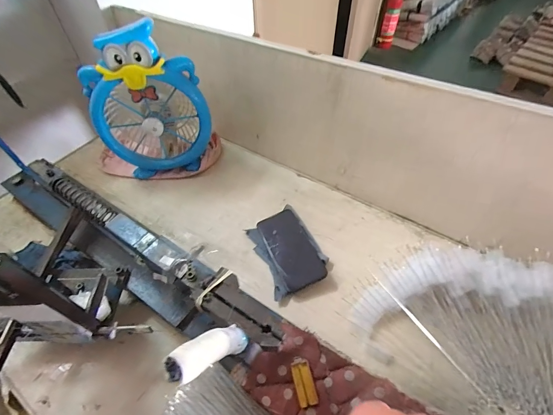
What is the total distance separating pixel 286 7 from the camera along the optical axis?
1543 millimetres

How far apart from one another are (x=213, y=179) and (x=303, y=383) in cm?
47.3

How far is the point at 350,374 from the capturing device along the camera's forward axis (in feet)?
1.267

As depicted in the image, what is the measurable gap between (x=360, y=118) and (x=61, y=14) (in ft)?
2.934

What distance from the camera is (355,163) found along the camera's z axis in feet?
2.007

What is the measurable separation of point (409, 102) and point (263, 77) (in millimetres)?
267

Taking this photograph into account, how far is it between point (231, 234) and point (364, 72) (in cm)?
37.1

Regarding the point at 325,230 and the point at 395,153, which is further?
the point at 325,230

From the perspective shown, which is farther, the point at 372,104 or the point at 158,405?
the point at 372,104

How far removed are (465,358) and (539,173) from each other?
283 mm

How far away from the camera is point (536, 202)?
44.9cm

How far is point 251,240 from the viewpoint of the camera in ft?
1.932

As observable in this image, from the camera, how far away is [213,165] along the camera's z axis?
0.732 metres

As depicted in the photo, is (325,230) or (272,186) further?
(272,186)

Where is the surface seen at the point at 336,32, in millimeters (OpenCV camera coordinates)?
(402, -1174, 2021)

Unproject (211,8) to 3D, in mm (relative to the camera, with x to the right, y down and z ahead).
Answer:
(-263, -807, 1224)

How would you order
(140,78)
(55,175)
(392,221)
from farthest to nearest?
1. (392,221)
2. (140,78)
3. (55,175)

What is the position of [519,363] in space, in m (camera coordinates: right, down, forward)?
(0.344, 0.220, 0.427)

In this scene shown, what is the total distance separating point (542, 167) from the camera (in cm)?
41.7

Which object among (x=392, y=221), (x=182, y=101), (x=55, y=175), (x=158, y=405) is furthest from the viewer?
(x=182, y=101)

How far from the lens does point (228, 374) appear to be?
0.411m

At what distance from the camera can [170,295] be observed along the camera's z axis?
463 mm

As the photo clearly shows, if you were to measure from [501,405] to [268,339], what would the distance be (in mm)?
349
